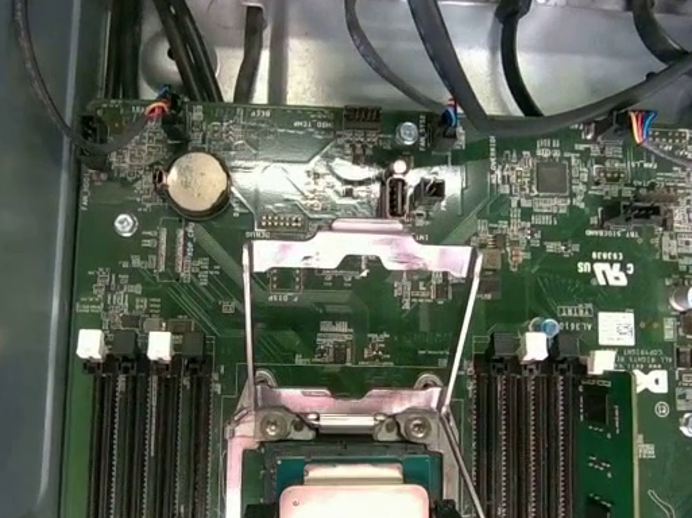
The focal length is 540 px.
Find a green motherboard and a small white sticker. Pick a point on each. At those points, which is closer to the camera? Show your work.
Green motherboard: at (609, 460), depth ≈ 15.8 cm
Small white sticker: at (614, 325), depth ≈ 18.5 cm
Depths: 15.8 < 18.5
Closer: green motherboard
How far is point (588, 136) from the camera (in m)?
0.190
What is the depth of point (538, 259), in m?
0.185
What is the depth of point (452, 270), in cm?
14.0
